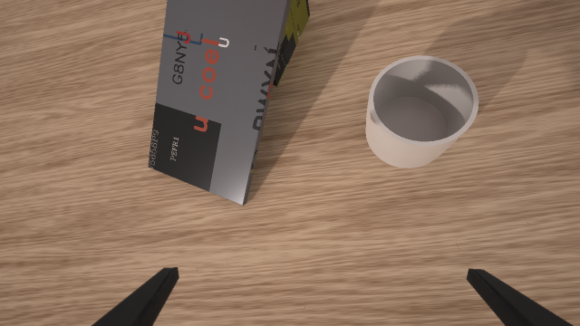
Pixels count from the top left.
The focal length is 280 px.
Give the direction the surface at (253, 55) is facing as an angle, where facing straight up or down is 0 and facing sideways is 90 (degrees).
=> 29°
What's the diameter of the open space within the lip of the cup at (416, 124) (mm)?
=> 52 mm
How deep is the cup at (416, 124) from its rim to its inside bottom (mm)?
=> 40 mm
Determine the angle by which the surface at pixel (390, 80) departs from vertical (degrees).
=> 1°
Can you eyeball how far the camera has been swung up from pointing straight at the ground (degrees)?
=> 21°
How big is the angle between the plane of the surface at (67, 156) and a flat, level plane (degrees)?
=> 0°
